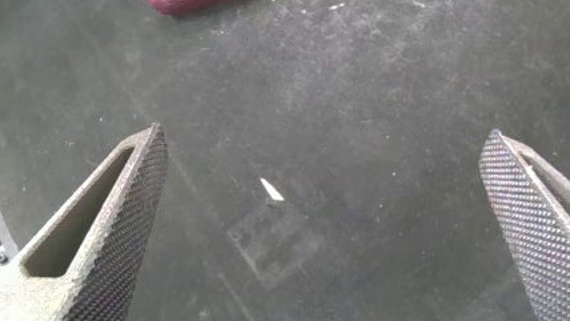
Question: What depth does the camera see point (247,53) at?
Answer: roughly 341 millimeters

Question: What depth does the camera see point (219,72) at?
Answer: roughly 343 millimeters

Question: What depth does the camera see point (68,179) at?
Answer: roughly 358 millimeters

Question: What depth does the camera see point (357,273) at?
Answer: roughly 263 millimeters

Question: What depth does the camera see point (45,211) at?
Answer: roughly 355 millimeters

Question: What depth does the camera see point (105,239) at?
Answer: roughly 93 millimeters

